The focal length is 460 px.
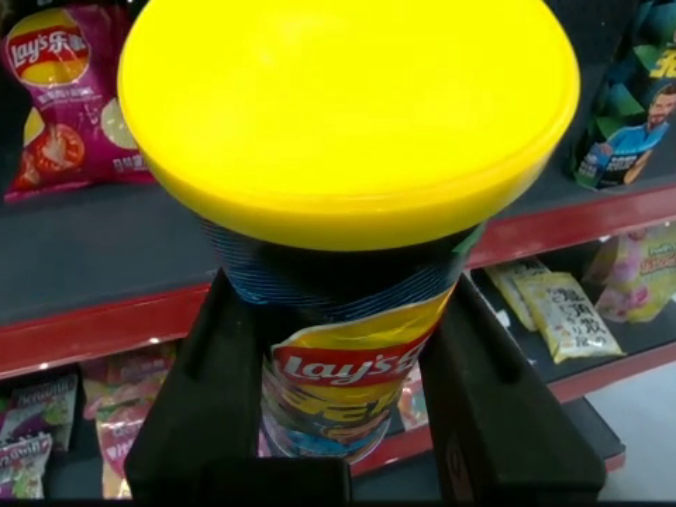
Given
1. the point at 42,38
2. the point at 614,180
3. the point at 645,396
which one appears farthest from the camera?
the point at 645,396

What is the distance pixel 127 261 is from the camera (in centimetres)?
35.8

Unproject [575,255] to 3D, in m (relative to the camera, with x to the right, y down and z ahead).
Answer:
(0.483, 0.005, 0.974)

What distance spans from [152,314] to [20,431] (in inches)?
20.32

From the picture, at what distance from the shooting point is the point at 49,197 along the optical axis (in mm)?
431

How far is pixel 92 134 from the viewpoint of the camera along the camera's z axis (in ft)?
1.347

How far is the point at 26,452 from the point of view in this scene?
0.606m

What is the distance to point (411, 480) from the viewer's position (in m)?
1.044

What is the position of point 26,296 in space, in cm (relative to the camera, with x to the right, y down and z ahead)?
(-23.7, 3.3, 32.6)

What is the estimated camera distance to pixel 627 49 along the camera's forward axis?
0.433 meters

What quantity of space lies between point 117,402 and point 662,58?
77.2cm

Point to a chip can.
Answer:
(348, 120)

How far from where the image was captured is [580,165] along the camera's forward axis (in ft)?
1.610

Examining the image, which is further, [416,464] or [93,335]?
[416,464]

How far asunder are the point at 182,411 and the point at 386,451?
70.5 cm

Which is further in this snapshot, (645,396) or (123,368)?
(645,396)

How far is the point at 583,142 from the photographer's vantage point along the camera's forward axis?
1.593 feet

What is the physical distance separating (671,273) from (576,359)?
0.236 m
